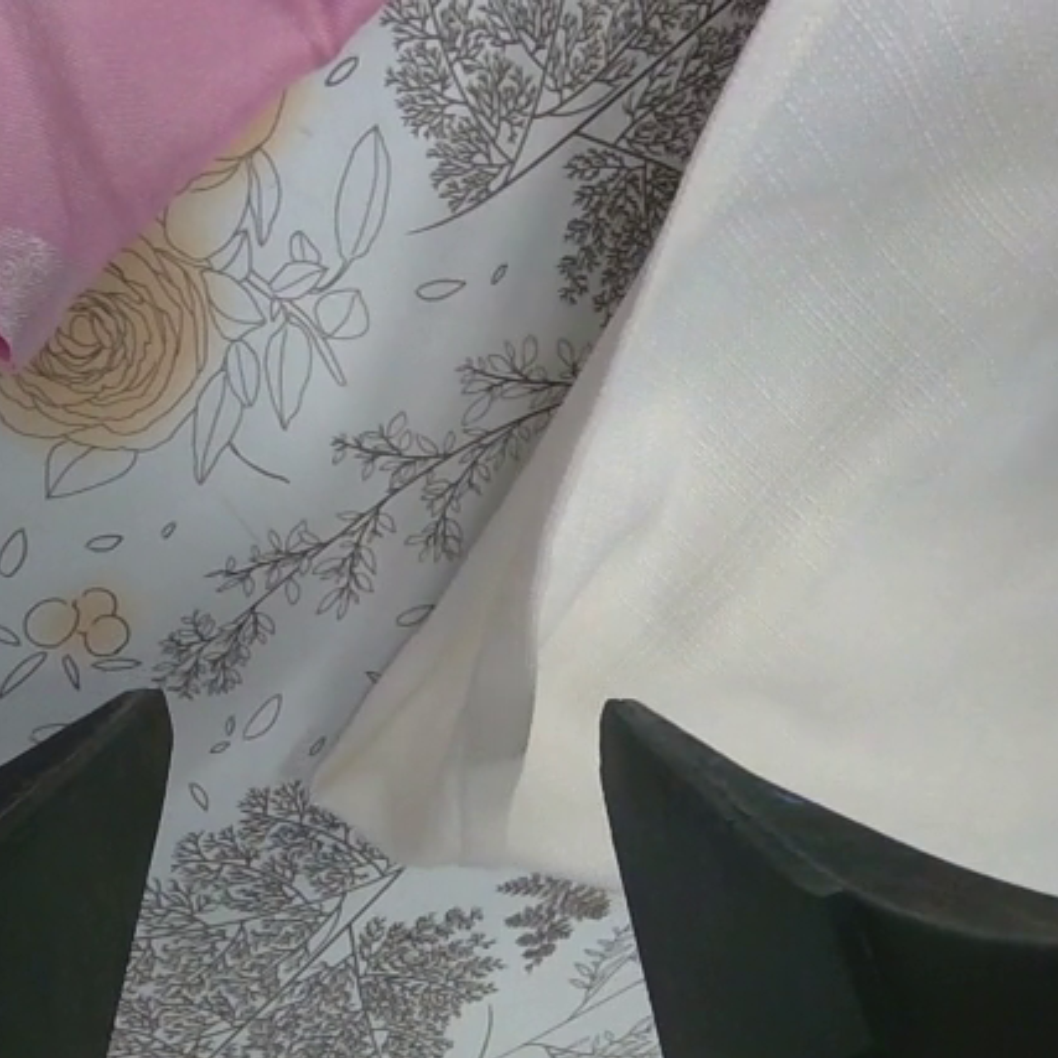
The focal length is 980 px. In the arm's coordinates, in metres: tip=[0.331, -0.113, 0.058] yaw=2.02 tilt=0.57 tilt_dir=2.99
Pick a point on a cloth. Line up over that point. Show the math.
Cloth: at (863, 506)
Going straight down, the gripper lands at: (308, 613)
Error right in the picture ≈ 0.111 m
Error up in the picture ≈ 0.015 m
Picture right, in the arm's axes = (cos(yaw), sin(yaw)) = (cos(2.02), sin(2.02)) = (-0.434, 0.901)
Picture up, in the arm's axes = (-sin(yaw), cos(yaw)) = (-0.901, -0.434)
Move = error right × picture right + error up × picture up = 0.111 × (-0.434, 0.901) + 0.015 × (-0.901, -0.434) = (-0.062, 0.094) m
Target = tip + move = (0.331, -0.113) + (-0.062, 0.094) = (0.269, -0.019) m
Distance to move = √((-0.062)² + 0.094²) = 0.113 m
Lined up before the move (within 0.02 m)? 0.113 ≥ 0.02, so no
